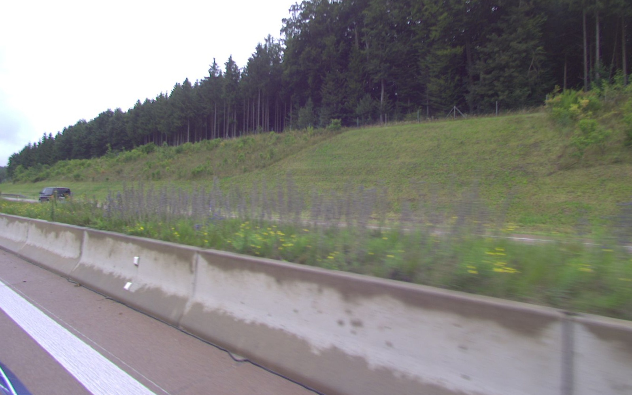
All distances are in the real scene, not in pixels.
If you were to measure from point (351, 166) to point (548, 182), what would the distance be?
19.5 meters

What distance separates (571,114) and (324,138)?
30.6m

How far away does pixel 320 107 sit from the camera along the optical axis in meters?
74.0

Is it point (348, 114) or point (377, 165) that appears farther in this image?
point (348, 114)

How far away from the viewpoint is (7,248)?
9.39 m

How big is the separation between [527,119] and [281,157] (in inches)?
1181

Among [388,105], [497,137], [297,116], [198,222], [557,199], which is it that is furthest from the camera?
[297,116]

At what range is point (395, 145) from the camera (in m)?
43.6

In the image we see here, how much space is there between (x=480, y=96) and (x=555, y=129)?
16.1 metres

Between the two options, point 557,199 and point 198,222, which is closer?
point 198,222

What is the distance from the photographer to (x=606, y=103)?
111 feet

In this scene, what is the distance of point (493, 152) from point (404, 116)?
30846 millimetres

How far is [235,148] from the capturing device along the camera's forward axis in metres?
67.1

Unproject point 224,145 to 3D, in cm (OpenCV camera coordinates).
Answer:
(-1663, -927, 7172)

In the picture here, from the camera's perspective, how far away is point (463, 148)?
36433 mm

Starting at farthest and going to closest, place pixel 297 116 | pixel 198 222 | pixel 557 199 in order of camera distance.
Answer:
1. pixel 297 116
2. pixel 557 199
3. pixel 198 222

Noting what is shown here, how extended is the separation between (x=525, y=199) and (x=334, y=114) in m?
44.3

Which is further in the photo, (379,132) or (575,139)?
(379,132)

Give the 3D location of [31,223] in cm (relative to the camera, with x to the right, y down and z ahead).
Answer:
(-625, 56, 871)

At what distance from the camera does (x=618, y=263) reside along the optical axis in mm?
2741

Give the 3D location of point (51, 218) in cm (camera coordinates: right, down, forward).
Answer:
(-595, 46, 891)

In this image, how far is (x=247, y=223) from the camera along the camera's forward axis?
669 cm

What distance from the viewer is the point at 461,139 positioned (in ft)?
127
